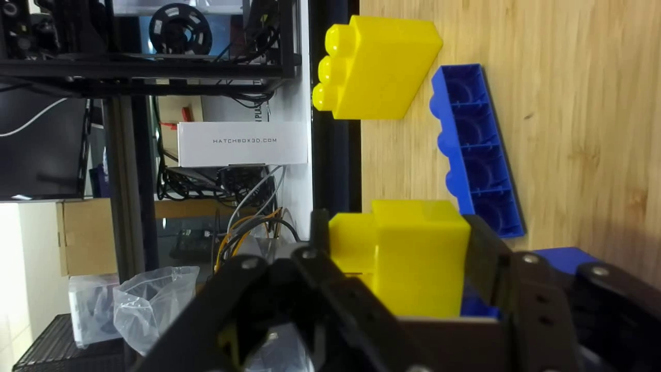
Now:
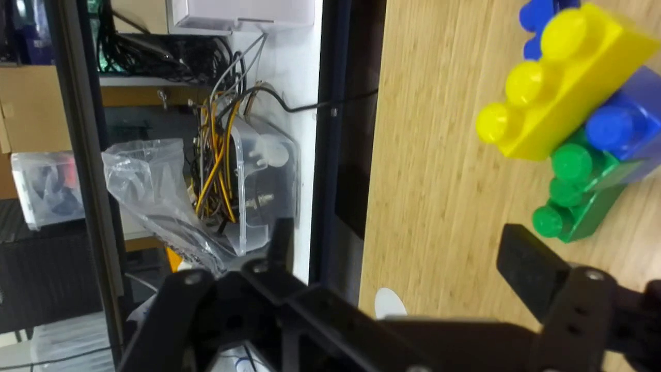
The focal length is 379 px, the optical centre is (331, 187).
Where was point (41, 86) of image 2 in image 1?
[98, 216]
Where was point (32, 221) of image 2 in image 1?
[79, 339]
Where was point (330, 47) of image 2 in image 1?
[325, 182]
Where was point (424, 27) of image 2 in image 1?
[388, 174]
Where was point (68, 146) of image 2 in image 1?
[115, 269]
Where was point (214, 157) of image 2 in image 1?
hidden
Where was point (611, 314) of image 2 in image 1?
on the gripper
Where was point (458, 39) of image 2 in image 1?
[414, 192]
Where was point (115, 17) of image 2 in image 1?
[165, 156]
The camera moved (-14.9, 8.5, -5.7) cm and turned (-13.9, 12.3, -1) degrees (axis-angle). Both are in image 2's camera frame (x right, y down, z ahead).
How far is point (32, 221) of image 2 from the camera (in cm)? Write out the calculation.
Same point in image 1: (79, 339)
Lens distortion: small
With the camera's turn undone = (79, 339) rotated by (13.9, -12.3, 1) degrees = (-37, 252)
Shift in x = -37 - 32 = -69 px
Pixels from centre = -37 - 331 = -368 px
Depth = (focal length * move right - pixels from centre * move ahead) / shift = (379 * (-14.9) - (-368) * (-5.7)) / (-69) = (-5647.1 - 2097.6) / (-69) = -7744.7 / (-69) = 112.2 cm
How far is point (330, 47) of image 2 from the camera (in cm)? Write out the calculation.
Same point in image 1: (325, 182)
Lens distortion: small
With the camera's turn undone = (325, 182) rotated by (13.9, -12.3, 1) degrees = (241, 85)
Shift in x = 241 - 330 = -89 px
Pixels from centre = 241 - 331 = -90 px
Depth = (focal length * move right - pixels from centre * move ahead) / shift = (379 * (-14.9) - (-90) * (-5.7)) / (-89) = (-5647.1 - 513) / (-89) = -6160.1 / (-89) = 69.2 cm
